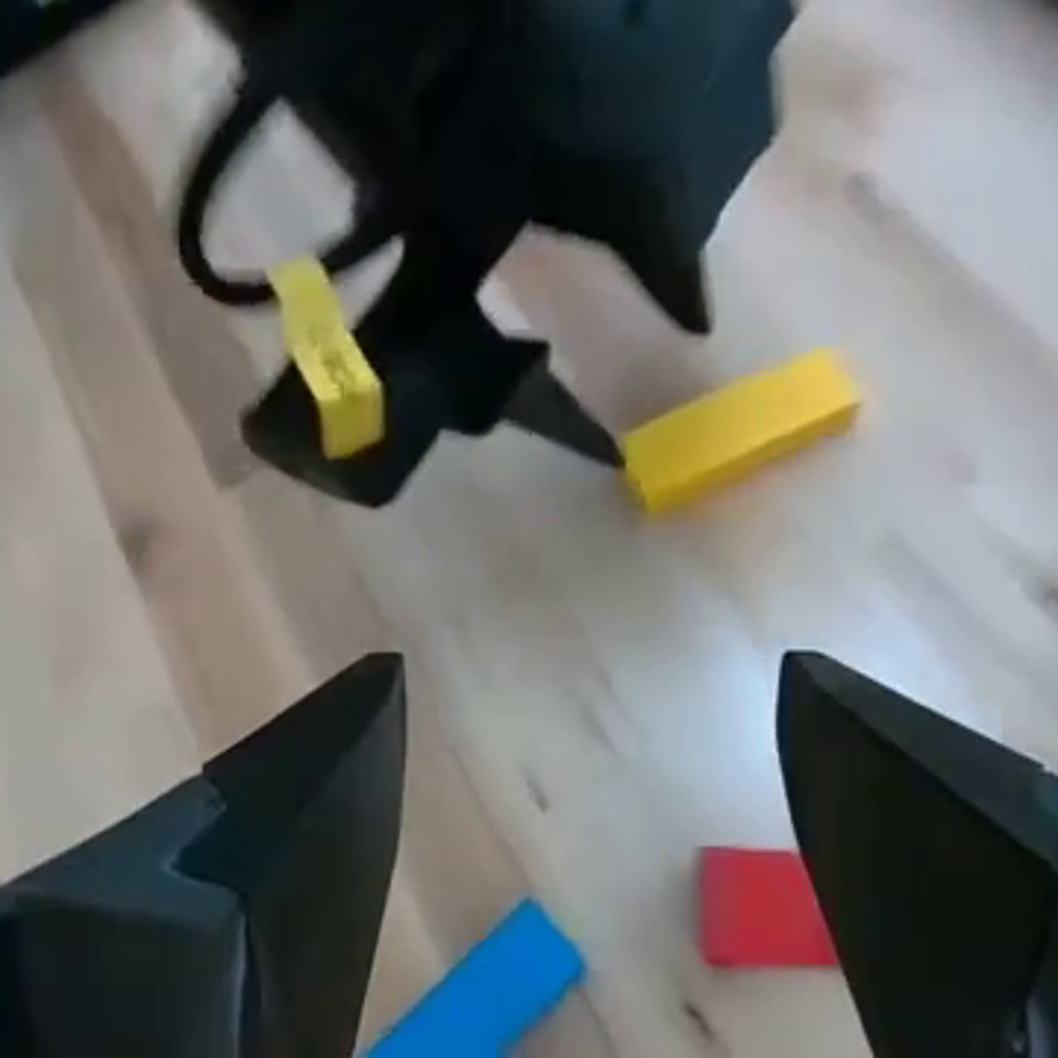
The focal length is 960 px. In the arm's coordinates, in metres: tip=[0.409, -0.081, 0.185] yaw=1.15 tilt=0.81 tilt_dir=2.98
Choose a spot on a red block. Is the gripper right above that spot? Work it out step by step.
Red block: at (765, 903)
Spot straight below the gripper: (697, 844)
Offset right in the image ~ 0.015 m
Offset up in the image ~ -0.015 m
Image right, in the arm's axes = (cos(yaw), sin(yaw)) = (cos(1.15), sin(1.15)) = (0.408, 0.913)
Image up, in the arm's axes = (-sin(yaw), cos(yaw)) = (-0.913, 0.408)
Move = offset right * image right + offset up * image up = 0.015 * (0.408, 0.913) + (-0.015) * (-0.913, 0.408) = (0.020, 0.008) m
Target = tip + move = (0.409, -0.081) + (0.020, 0.008) = (0.429, -0.073) m
Distance to move = sqrt(0.020**2 + 0.008**2) = 0.022 m
Lined up (within 0.02 m)? 0.022 >= 0.02, so no
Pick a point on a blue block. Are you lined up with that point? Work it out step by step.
Blue block: at (471, 985)
Spot straight below the gripper: (697, 844)
Offset right in the image ~ -0.066 m
Offset up in the image ~ -0.036 m
Image right, in the arm's axes = (cos(yaw), sin(yaw)) = (cos(1.15), sin(1.15)) = (0.408, 0.913)
Image up, in the arm's axes = (-sin(yaw), cos(yaw)) = (-0.913, 0.408)
Move = offset right * image right + offset up * image up = -0.066 * (0.408, 0.913) + (-0.036) * (-0.913, 0.408) = (0.006, -0.075) m
Target = tip + move = (0.409, -0.081) + (0.006, -0.075) = (0.415, -0.156) m
Distance to move = sqrt(0.006**2 + (-0.075)**2) = 0.075 m
Lined up (within 0.02 m)? 0.075 >= 0.02, so no
